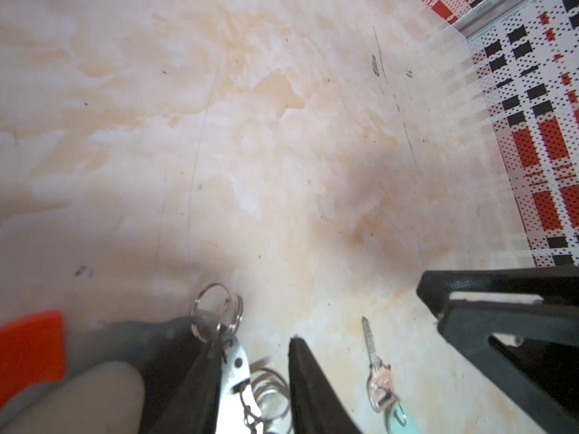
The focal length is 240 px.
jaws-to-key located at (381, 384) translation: 85 millimetres to the right, then 79 millimetres down, then 35 millimetres forward
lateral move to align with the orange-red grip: 69 millimetres to the left
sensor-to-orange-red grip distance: 77 millimetres
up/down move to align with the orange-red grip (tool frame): 21 millimetres up
